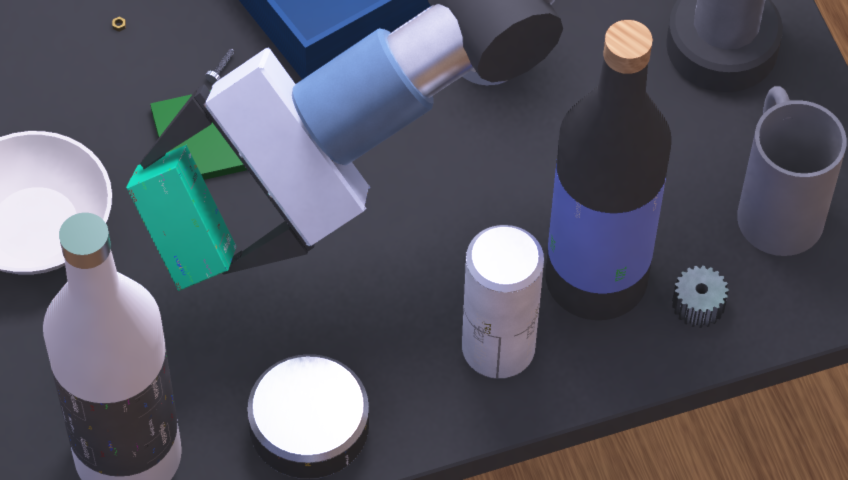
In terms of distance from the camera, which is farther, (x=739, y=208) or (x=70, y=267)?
(x=739, y=208)

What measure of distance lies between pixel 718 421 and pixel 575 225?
39.72 inches

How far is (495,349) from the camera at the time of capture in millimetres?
1806

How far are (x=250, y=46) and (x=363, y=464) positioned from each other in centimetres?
37.1

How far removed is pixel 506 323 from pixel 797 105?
0.27 m

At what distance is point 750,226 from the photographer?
1.89 m

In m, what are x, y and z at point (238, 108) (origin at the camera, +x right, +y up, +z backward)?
(-0.125, 0.089, -1.731)

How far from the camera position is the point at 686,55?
1956 millimetres

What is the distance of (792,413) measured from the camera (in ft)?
9.01

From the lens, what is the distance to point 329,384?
5.921ft

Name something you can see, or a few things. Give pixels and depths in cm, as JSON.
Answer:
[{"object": "can", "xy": [501, 301], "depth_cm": 174.6}]

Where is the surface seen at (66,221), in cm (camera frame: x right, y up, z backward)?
(-21.7, 1.1, -156.0)

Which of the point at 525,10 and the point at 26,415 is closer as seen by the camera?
the point at 525,10

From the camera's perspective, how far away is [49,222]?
1.91m

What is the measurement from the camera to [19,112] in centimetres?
196.1

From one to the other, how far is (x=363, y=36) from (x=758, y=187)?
13.19 inches

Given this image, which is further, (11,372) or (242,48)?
(242,48)

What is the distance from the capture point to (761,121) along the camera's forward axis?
183.2cm
